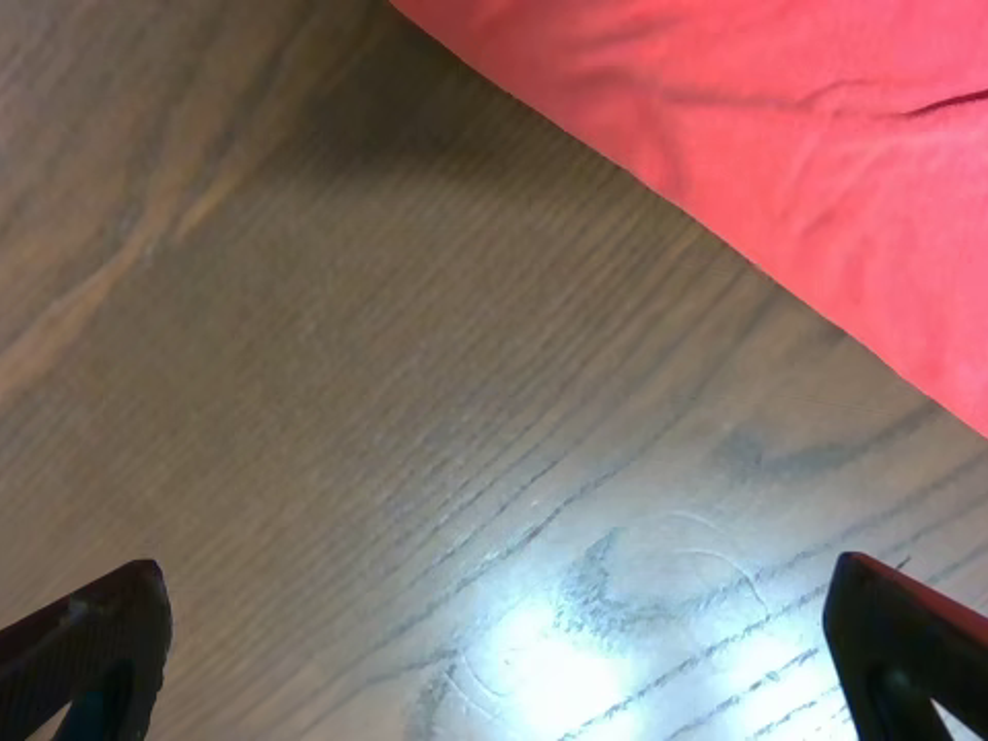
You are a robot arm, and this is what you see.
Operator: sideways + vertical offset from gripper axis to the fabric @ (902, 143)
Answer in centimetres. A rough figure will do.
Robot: right by 13 cm, up by 5 cm
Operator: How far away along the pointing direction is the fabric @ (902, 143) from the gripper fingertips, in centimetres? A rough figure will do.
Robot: approx. 15 cm
